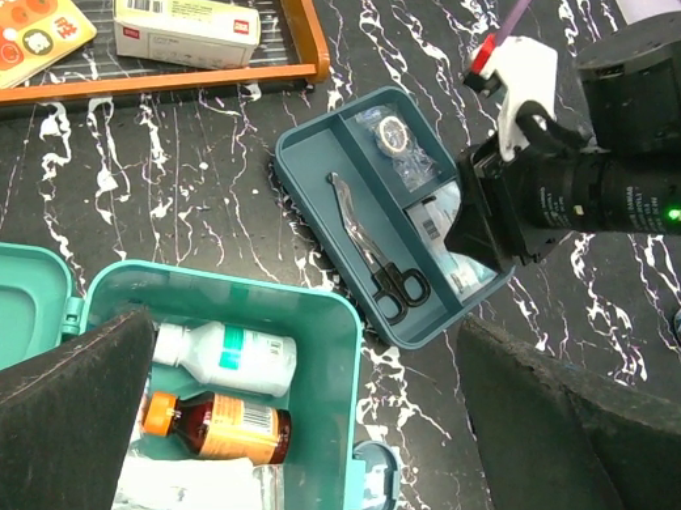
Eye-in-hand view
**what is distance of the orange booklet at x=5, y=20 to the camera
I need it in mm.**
~385 millimeters

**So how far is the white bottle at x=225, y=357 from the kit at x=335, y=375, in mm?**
~82 millimeters

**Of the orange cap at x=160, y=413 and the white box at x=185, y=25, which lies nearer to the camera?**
the orange cap

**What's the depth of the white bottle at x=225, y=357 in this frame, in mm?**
~351 millimeters

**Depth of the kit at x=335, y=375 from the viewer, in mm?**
~321 millimeters

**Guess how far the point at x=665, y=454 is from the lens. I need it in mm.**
~64 millimeters

